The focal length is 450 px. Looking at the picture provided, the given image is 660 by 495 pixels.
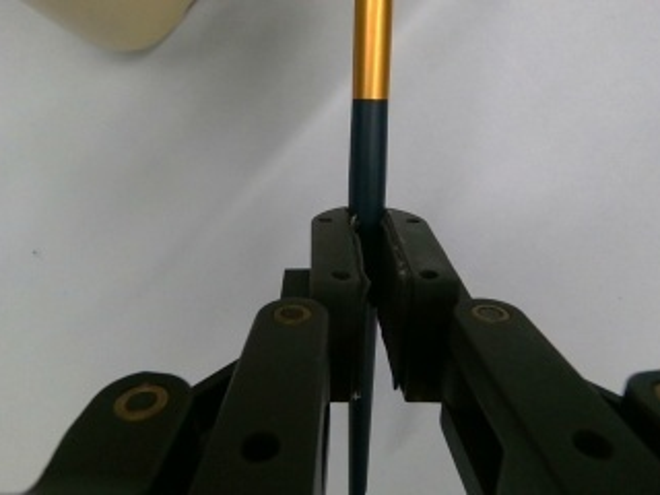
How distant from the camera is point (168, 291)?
150 mm

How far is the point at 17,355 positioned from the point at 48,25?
108mm

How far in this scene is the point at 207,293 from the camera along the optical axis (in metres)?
0.151

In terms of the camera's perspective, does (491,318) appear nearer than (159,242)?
Yes

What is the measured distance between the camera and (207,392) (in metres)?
0.068

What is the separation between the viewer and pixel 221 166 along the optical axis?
147 millimetres

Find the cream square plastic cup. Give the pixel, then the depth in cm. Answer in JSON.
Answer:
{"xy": [120, 21], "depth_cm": 11.4}

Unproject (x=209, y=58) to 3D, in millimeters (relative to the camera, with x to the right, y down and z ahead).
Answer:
(-39, -60, 143)

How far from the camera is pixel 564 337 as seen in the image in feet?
0.510

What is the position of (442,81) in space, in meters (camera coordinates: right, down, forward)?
(0.037, -0.054, 0.146)

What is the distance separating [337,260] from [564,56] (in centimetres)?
11.9

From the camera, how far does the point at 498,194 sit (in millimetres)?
150

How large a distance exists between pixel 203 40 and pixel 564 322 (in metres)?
0.154

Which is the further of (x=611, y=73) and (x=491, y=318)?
(x=611, y=73)

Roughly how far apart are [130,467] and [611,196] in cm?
16.1

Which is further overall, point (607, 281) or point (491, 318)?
point (607, 281)

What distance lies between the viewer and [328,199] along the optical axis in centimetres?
14.9

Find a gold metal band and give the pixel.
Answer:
(372, 54)

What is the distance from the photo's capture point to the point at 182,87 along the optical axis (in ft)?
0.472
